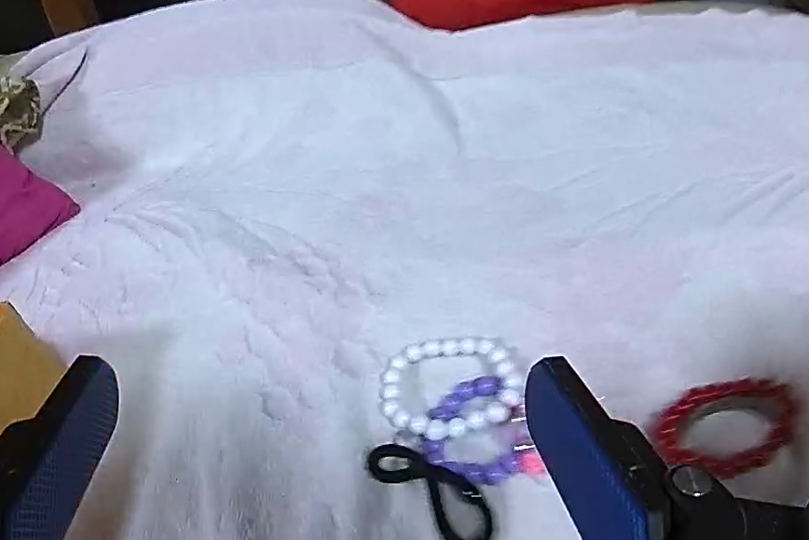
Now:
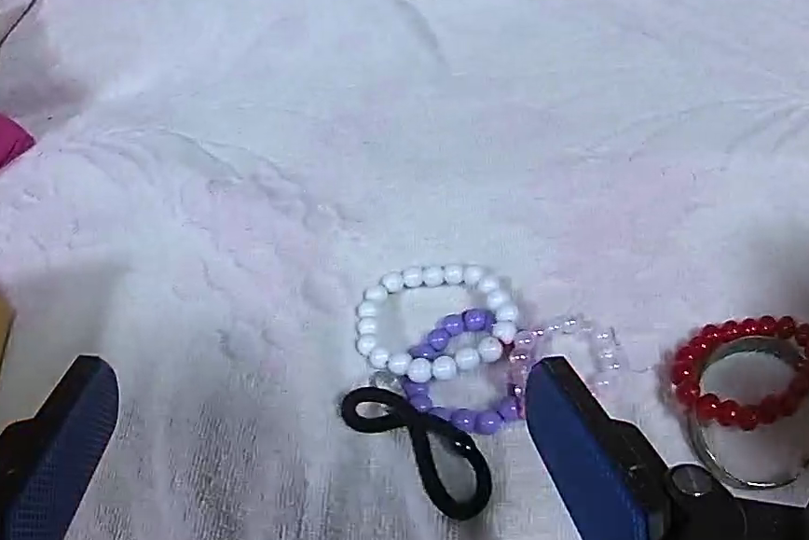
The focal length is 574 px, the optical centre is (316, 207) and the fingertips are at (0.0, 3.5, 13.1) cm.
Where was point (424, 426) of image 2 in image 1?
[438, 478]
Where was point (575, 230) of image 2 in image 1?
[574, 305]
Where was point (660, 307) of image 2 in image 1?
[648, 373]
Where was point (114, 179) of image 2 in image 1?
[158, 250]
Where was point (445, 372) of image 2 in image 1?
[457, 432]
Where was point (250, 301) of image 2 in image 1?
[286, 367]
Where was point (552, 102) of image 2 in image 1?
[557, 183]
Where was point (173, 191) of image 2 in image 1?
[215, 265]
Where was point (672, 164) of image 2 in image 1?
[665, 241]
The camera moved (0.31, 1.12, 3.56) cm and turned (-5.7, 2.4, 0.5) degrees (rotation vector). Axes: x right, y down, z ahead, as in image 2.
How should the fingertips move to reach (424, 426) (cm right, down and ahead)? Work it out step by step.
Same point in image 1: (438, 478)
Lens distortion: too large to triangulate
Depth by eye: about 19.2 cm
Right of the camera: about 3.9 cm
Down from the camera: about 7.8 cm
From the fingertips = (right, down, depth) - fingertips = (3.9, 7.8, 19.2) - (0.0, 3.5, 13.1) = (3.9, 4.3, 6.1) cm
Between the fingers? no
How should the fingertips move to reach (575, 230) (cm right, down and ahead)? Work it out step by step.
Same point in image 1: (574, 305)
Lens distortion: too large to triangulate
Depth by eye: about 24.3 cm
Right of the camera: about 11.8 cm
Down from the camera: about 1.0 cm
From the fingertips = (right, down, depth) - fingertips = (11.8, 1.0, 24.3) - (0.0, 3.5, 13.1) = (11.8, -2.5, 11.2) cm
Between the fingers? no
